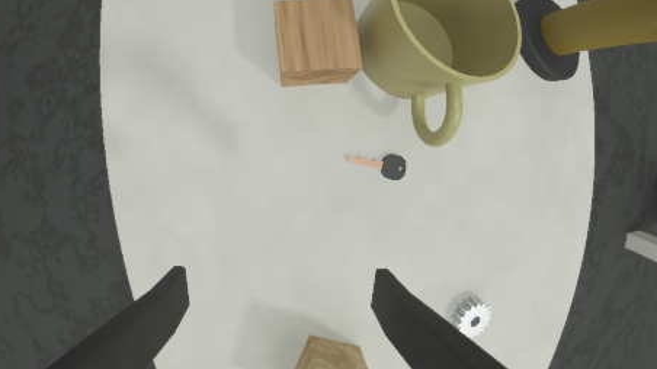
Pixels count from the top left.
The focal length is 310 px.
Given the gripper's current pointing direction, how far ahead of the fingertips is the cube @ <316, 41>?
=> roughly 7 centimetres
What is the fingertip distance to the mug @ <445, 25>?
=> roughly 24 centimetres
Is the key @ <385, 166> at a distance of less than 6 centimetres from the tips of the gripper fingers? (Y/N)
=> N
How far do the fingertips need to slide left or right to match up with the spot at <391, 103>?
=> 8 centimetres to the right
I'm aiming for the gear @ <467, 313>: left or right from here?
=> right
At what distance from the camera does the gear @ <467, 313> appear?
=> roughly 25 centimetres
